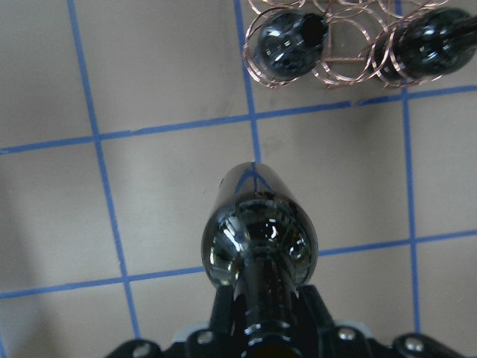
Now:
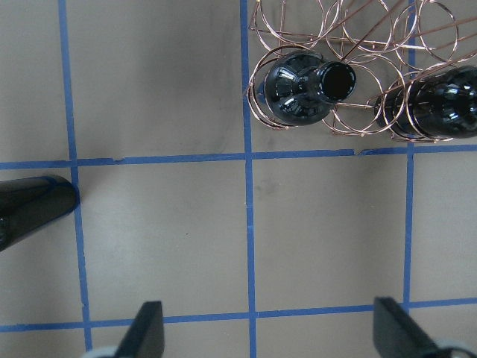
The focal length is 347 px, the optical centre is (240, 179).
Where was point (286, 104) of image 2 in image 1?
[277, 59]
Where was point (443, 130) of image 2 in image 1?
[426, 70]
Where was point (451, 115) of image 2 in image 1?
[429, 55]
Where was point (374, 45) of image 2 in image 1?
out of view
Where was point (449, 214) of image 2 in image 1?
[447, 153]
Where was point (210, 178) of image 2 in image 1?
[220, 140]
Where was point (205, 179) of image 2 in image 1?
[215, 141]
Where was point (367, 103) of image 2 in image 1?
[359, 56]
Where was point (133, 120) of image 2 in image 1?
[145, 94]
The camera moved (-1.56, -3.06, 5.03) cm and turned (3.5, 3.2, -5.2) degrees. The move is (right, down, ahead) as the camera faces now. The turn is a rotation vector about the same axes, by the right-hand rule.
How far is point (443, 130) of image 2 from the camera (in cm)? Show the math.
Same point in image 1: (426, 70)
Lens distortion: small
With the camera's turn undone = (426, 70) rotated by (-3.5, -3.2, 5.2) degrees = (407, 111)
Shift in x = 407 - 443 = -36 px
Pixels from centre = 407 - 240 = 167 px
Depth = (focal length * move right - pixels from centre * move ahead) / shift = (347 * (-1.56) - 167 * 5.03) / (-36) = (-541.32 - 840.01) / (-36) = -1381.33 / (-36) = 38.4 cm
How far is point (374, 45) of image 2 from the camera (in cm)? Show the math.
Same point in image 1: out of view, so can't triangulate
Estimated depth: about 49.1 cm
